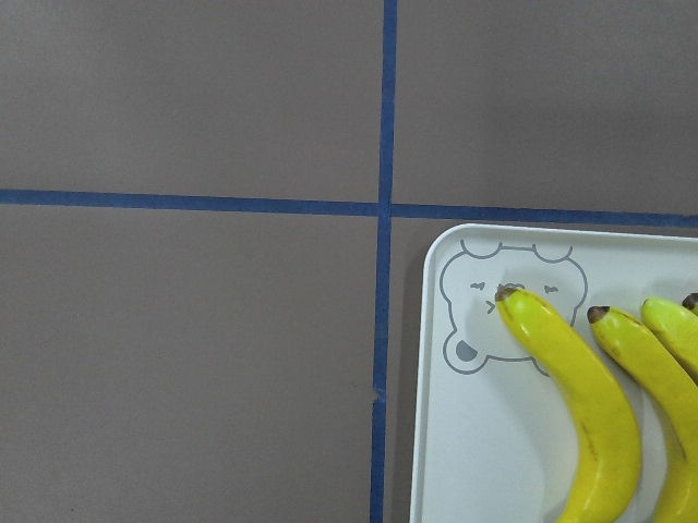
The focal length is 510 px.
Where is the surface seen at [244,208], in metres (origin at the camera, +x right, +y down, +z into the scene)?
(-0.075, -0.040, 0.363)

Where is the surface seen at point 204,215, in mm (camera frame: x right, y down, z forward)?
(-103, -35, 361)

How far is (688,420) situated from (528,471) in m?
0.12

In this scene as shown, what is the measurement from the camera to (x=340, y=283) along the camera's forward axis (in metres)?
0.37

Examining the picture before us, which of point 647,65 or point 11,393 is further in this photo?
point 647,65

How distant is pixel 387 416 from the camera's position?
0.37m

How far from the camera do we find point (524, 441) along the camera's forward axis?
0.38m

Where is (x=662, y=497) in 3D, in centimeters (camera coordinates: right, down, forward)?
(23.8, 17.8, 38.4)

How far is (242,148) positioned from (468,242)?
0.18 m

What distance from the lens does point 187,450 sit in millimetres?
361

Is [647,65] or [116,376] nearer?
[116,376]

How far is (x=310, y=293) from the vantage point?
36.7cm

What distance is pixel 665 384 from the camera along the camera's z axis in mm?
364

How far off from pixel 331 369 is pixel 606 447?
0.667ft

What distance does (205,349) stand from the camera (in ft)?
1.19

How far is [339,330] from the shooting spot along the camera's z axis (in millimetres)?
369

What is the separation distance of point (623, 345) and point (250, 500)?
0.29 meters

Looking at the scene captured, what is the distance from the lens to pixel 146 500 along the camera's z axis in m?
0.36

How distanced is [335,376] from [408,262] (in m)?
0.10

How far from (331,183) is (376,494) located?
9.05 inches
